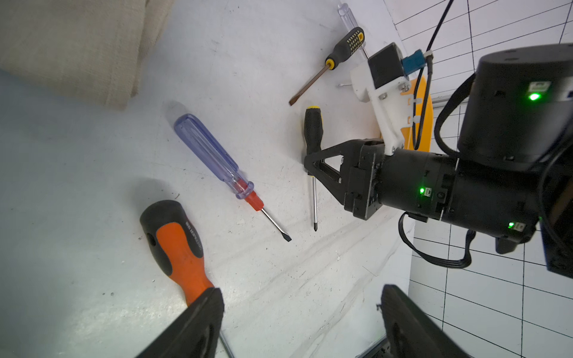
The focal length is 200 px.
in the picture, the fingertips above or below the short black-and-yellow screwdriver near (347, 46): Below.
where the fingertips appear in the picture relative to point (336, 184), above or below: Below.
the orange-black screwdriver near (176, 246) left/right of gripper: Left.
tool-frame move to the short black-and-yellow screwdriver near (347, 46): 79 mm right, then 118 mm up, then 290 mm forward.
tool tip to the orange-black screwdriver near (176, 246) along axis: 43 mm.
